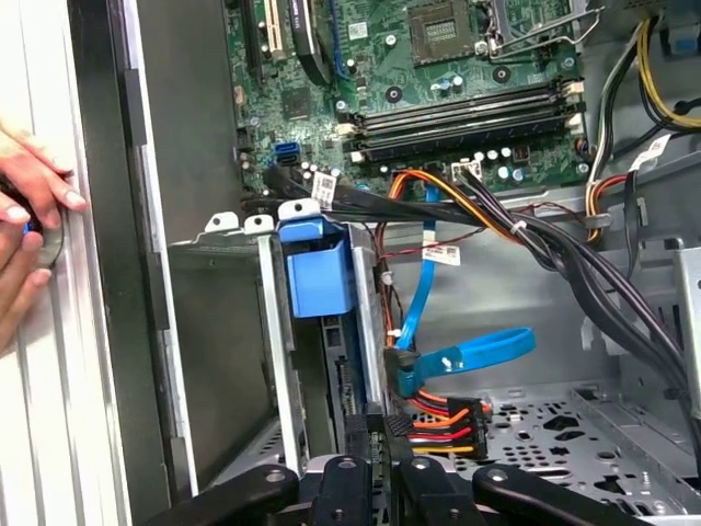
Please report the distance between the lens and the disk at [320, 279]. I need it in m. 0.178 meters
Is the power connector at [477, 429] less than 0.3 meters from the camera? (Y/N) Y
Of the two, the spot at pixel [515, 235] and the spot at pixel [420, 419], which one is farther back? The spot at pixel [515, 235]
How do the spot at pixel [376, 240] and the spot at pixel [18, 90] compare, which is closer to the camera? The spot at pixel [376, 240]
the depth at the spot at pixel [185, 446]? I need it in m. 0.178 meters
